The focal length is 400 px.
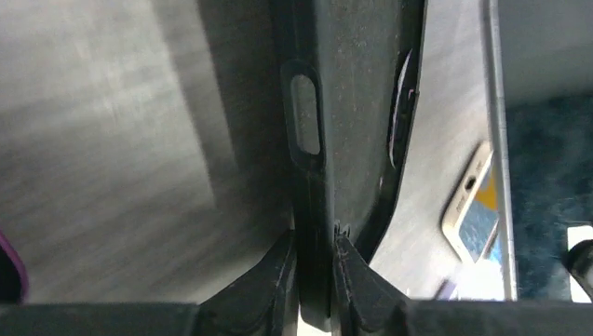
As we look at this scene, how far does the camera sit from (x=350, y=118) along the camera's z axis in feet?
0.418

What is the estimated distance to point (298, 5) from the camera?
9.0 cm

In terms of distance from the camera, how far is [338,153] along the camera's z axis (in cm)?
12.7

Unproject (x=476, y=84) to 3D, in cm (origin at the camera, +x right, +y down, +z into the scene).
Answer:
(10.6, -5.0, 23.4)

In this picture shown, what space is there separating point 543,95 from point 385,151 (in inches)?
2.39

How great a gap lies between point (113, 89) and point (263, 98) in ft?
0.132

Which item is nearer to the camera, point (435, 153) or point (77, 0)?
point (77, 0)

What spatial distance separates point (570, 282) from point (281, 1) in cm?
14.8

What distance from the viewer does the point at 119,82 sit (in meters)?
0.083

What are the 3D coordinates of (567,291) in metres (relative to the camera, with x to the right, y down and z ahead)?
(0.106, 0.049, 0.149)

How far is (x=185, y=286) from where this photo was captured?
0.118 meters

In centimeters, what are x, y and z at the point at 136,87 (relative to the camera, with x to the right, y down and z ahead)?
(-3.3, -1.6, 8.6)

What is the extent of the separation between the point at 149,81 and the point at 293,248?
0.200ft

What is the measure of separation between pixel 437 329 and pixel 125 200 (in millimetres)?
80

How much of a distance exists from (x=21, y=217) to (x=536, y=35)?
0.477 ft

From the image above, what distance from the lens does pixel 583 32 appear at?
0.123 m

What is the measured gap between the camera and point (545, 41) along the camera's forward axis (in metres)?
0.124

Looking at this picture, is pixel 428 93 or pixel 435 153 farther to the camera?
pixel 435 153

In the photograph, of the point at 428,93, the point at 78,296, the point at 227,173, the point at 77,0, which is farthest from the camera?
the point at 428,93

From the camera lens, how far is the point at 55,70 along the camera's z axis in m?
0.074

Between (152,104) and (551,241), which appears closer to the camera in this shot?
(152,104)

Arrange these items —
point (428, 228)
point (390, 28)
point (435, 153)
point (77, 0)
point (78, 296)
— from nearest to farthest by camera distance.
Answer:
point (77, 0) < point (78, 296) < point (390, 28) < point (435, 153) < point (428, 228)

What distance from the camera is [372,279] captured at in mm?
92
